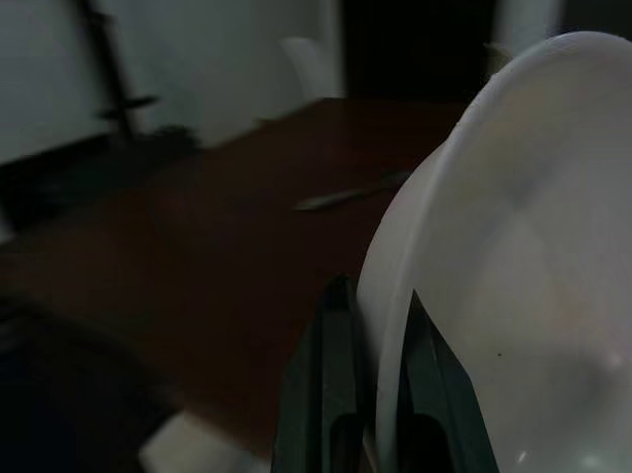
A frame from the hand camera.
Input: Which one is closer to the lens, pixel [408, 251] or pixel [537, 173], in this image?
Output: It's pixel [408, 251].
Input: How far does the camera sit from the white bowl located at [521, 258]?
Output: About 13.3 cm from the camera.
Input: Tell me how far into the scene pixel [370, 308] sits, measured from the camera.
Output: It's roughly 7.8 cm from the lens.
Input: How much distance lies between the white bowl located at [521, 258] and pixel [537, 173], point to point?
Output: 2.7 cm or so.
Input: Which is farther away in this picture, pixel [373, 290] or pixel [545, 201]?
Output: Pixel [545, 201] is the more distant one.
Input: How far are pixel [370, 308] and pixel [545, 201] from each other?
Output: I get 8.5 cm.
